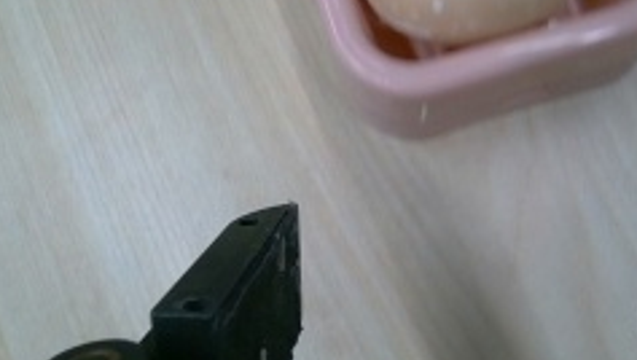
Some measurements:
<question>From the camera's point of view, is point column 135, row 345 more than 4 cm away? (Y/N)</question>
<answer>Y</answer>
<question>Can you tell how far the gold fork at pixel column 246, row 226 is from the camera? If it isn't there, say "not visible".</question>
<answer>not visible</answer>
<question>Is there a pink soap dish in view? (Y/N)</question>
<answer>Y</answer>
<question>What distance separates point column 41, row 321 from the camera?</question>
<answer>About 17.0 cm.</answer>
